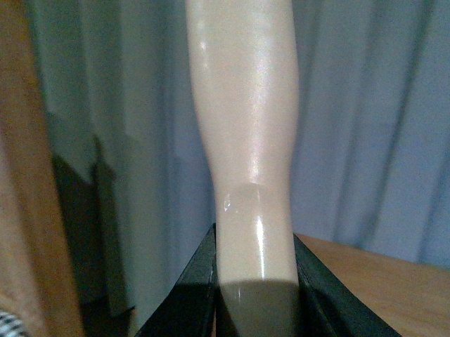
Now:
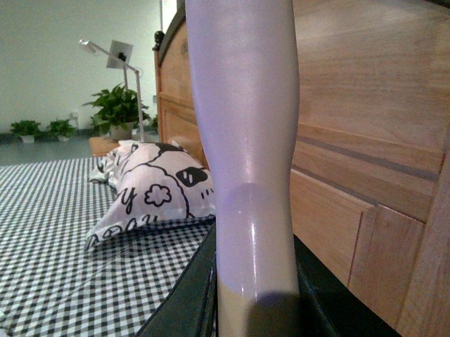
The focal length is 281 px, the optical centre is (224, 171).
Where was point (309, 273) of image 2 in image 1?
on the gripper
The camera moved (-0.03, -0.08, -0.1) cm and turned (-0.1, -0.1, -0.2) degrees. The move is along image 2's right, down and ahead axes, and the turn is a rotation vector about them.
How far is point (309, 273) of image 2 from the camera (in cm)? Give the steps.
Same point in image 1: it moves with the camera, so can't triangulate
Depth ≈ 7.3 cm
